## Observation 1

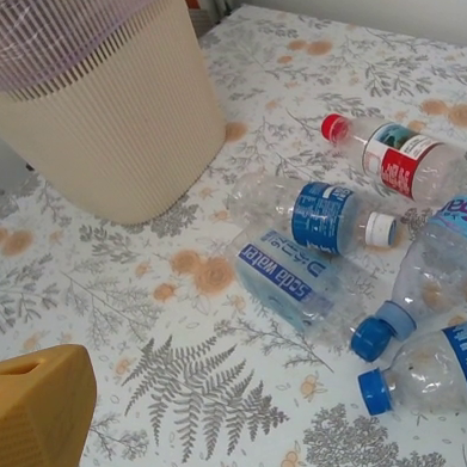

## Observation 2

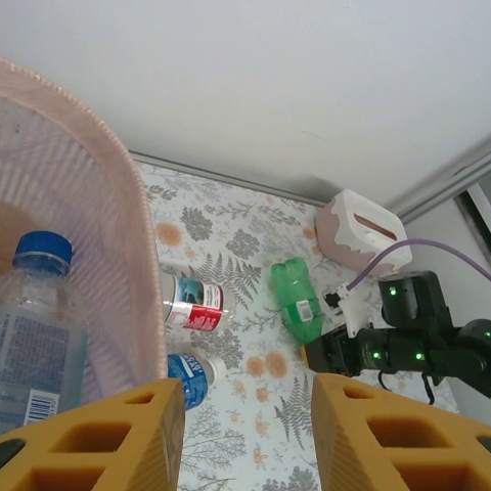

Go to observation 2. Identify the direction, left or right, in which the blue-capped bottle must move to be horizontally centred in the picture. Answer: right
